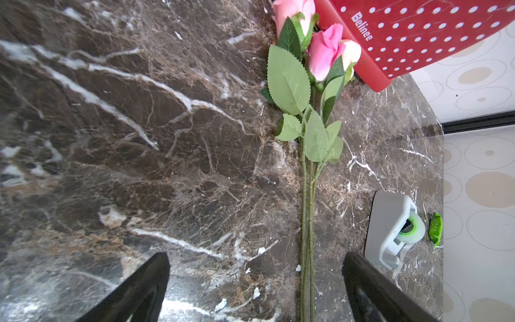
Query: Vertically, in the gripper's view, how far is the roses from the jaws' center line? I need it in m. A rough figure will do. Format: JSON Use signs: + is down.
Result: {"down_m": -0.10}
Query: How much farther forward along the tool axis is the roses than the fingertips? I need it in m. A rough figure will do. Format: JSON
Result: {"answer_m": 0.18}
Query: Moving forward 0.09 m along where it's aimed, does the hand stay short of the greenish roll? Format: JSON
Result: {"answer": true}
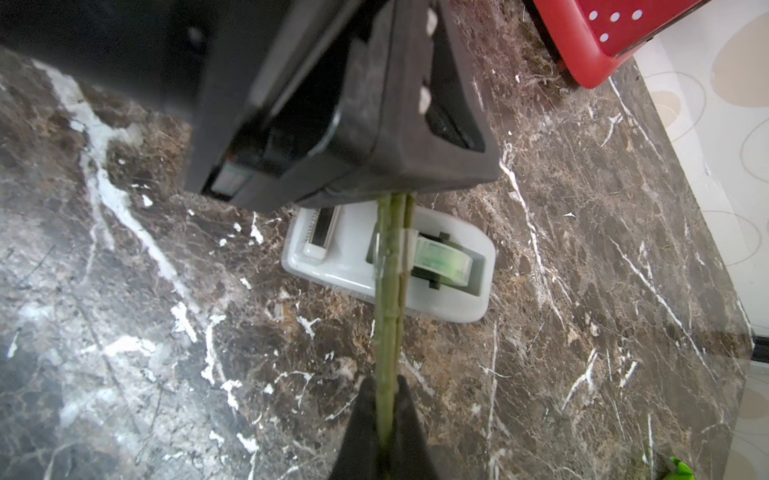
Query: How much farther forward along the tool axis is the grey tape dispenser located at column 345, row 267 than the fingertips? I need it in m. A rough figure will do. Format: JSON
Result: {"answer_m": 0.06}
